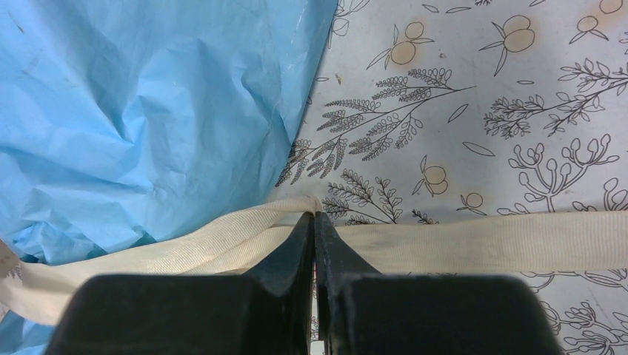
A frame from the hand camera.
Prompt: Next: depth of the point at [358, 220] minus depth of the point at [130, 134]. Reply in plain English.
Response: By about 29 mm.

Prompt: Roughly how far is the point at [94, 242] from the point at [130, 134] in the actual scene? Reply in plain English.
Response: Estimated: 56 mm.

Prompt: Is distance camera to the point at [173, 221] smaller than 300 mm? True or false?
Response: true

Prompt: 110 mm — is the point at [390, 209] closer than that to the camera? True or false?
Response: false

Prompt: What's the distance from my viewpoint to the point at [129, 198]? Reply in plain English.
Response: Depth: 131 mm.

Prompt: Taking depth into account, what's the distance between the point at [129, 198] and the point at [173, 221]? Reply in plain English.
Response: 20 mm or so.

